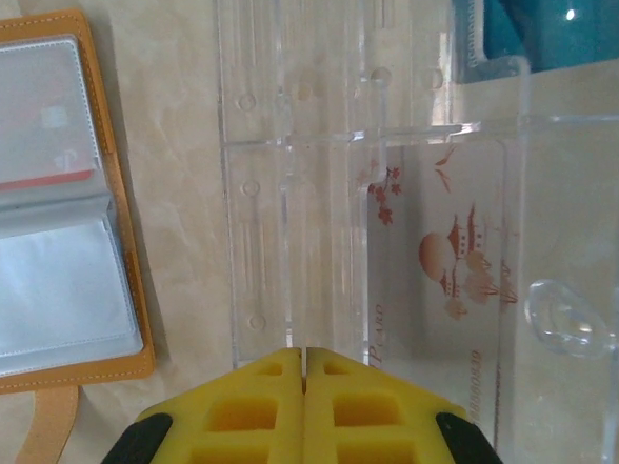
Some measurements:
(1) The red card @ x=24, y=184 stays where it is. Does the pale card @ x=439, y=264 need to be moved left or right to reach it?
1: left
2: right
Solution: 1: left
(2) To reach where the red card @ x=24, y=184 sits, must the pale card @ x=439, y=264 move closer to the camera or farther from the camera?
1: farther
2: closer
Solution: 1: farther
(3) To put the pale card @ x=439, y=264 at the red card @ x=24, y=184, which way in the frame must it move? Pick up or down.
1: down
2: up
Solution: 2: up
